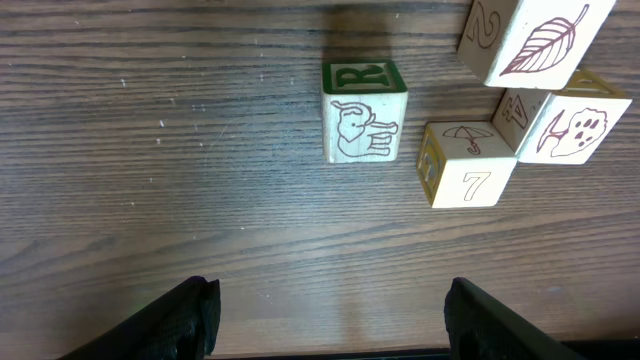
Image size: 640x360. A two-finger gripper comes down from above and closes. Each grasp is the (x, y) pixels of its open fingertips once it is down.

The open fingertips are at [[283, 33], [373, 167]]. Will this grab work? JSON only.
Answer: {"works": true}

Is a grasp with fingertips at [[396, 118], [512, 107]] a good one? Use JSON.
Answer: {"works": false, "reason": "finger_hits_object"}

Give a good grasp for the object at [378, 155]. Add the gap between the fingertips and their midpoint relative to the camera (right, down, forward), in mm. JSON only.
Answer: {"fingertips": [[296, 102], [416, 97]], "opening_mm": 51, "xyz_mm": [15, -34, 137]}

